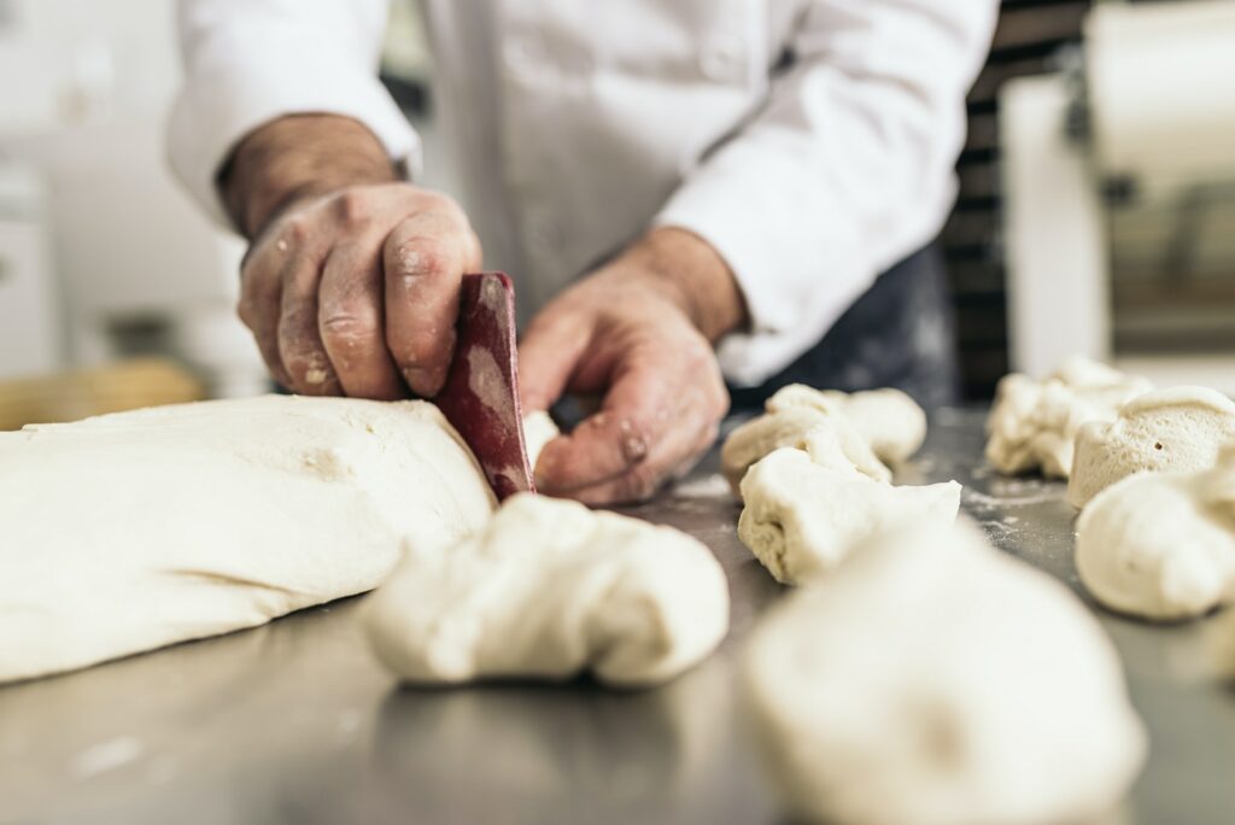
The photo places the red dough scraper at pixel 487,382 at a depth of 69 cm.
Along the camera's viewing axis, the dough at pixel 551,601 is 53 cm out.
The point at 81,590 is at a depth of 58 cm.
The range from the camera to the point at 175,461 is 63 cm.
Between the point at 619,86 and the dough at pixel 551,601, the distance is 55 cm.
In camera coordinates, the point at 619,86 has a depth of 101 cm.
